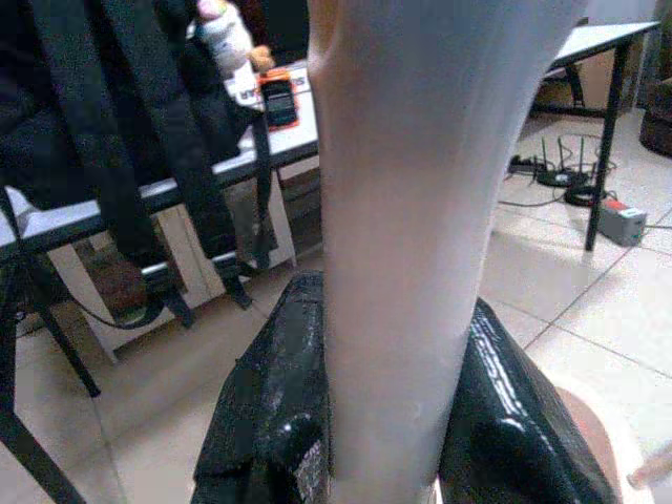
pixel 337,384 distance from lens ... 64 mm
pixel 200,213 distance to camera ... 486 mm
distance from pixel 204,174 to pixel 287,110 ... 282 mm
pixel 25,236 depth ... 466 mm
Euclidean distance pixel 337,384 to pixel 200,213 ... 455 mm
nearer the camera, pixel 287,110 or pixel 121,116 ... Pixel 121,116
pixel 204,174 vs pixel 362,445 nearer ... Pixel 362,445
